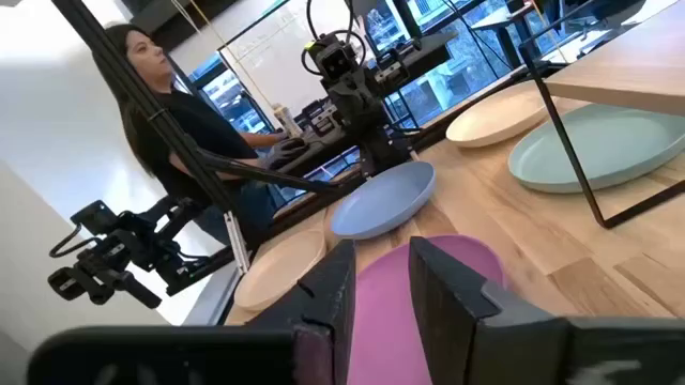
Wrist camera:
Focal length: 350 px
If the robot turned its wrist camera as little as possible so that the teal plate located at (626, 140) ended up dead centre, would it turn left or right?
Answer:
Right.
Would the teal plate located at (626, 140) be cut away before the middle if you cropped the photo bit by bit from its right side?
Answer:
Yes.
